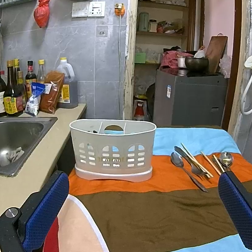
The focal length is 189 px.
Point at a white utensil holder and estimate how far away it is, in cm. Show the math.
Pixel: (113, 151)
Endpoints: (73, 148), (152, 151)
Size in the image = sqrt((152 - 73)^2 + (151 - 148)^2) = 79 px
Actual size ≈ 17.6 cm
Depth = focal length * actual size / size in the image = 189 * 17.6 / 79 = 42.1 cm
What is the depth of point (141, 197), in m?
0.36
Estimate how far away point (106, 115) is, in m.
1.03
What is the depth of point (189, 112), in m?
1.47
